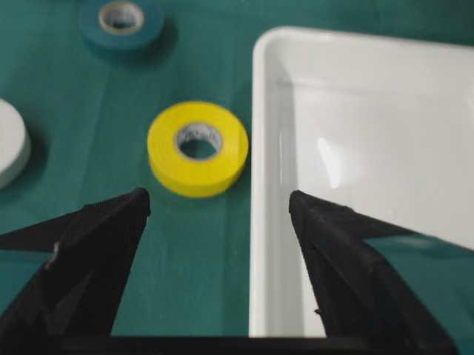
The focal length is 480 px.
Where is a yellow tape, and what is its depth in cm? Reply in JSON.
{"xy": [191, 120], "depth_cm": 36.4}
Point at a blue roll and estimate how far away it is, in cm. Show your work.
Location: (117, 26)
Opposite edges: (79, 26), (162, 26)
Span in pixels = 162 - 79 = 83 px
Actual span ≈ 6.9 cm
Distance = focal length · actual span / span in pixels = 480 · 6.9 / 83 = 39.9 cm
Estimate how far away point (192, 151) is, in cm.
37.2
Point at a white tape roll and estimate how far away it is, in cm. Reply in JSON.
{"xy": [15, 146], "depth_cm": 33.5}
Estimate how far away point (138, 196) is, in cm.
14.1
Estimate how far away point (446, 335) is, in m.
0.08
